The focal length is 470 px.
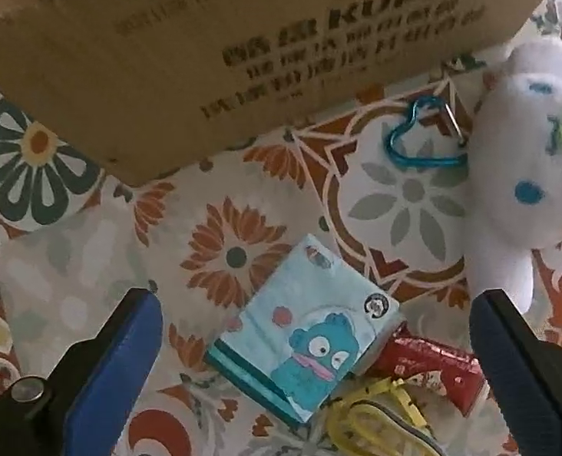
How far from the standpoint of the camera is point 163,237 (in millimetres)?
235

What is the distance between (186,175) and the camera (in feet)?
0.785

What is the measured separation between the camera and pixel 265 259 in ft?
0.752

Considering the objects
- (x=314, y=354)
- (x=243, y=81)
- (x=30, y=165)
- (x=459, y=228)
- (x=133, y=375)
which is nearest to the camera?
(x=133, y=375)

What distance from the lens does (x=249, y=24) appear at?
5.33 inches

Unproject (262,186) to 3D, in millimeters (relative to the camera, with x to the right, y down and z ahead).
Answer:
(-9, -20, 235)

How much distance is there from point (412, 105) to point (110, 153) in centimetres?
15.2

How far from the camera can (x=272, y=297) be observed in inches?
7.68

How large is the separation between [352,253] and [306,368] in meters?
0.063

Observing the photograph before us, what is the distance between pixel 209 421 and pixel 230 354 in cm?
5.2

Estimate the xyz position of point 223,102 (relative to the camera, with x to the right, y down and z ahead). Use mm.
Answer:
(-24, -50, 183)

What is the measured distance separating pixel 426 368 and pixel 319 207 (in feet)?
0.302

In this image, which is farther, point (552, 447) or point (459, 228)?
point (459, 228)

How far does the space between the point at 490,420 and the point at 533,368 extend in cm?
15.4

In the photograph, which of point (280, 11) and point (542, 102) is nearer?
point (280, 11)

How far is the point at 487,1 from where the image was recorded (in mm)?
175

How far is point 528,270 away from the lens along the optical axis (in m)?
0.193

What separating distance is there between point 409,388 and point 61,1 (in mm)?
210

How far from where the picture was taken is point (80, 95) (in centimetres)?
13.7

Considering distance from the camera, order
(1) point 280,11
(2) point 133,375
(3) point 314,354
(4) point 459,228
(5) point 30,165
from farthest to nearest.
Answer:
(5) point 30,165 → (4) point 459,228 → (3) point 314,354 → (1) point 280,11 → (2) point 133,375

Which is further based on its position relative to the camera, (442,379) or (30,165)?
(30,165)

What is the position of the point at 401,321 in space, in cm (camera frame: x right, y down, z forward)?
(5.4, 4.3, 20.7)

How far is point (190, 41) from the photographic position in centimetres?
13.3
